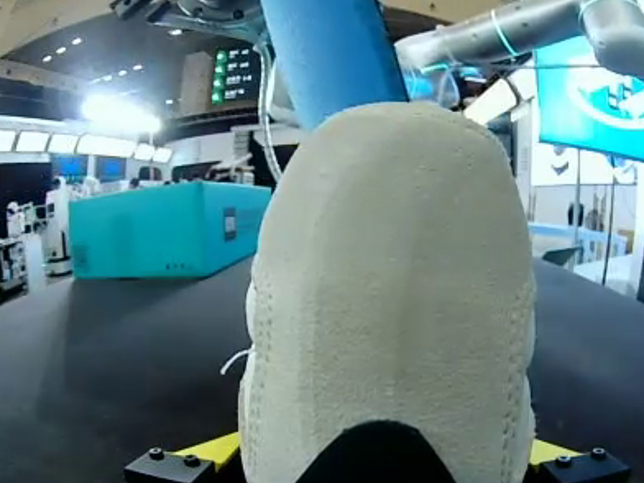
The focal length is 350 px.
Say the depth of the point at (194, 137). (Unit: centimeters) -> 587.0 centimeters.
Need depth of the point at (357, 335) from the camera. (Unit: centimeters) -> Approximately 6.9 centimeters.
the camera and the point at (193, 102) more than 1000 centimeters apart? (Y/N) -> N
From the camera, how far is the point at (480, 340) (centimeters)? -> 6.5 centimeters from the camera.
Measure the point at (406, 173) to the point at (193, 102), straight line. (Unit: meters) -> Somewhere around 6.576 meters.
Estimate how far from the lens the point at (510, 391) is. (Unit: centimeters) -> The point at (510, 391) sits about 6.2 centimeters away.
